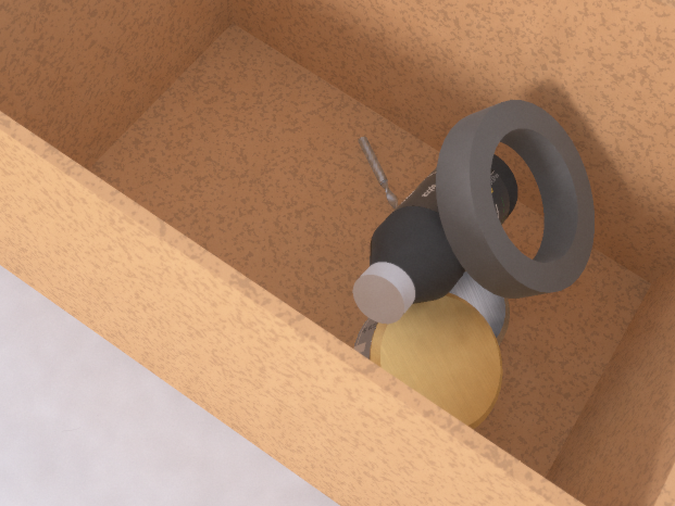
Question: Judge whether the can at pixel 440,355 lies more than 10 inches away from the camera.
Answer: Yes.

Question: Judge whether the point at 317,359 lies more than 24 inches away from the camera.
Answer: No.

Question: Judge whether the point at 144,468 lies more than 50 inches away from the camera.
Answer: No.

Question: Judge whether the bottle at pixel 420,250 lies more than 30 inches away from the camera.
Answer: No.

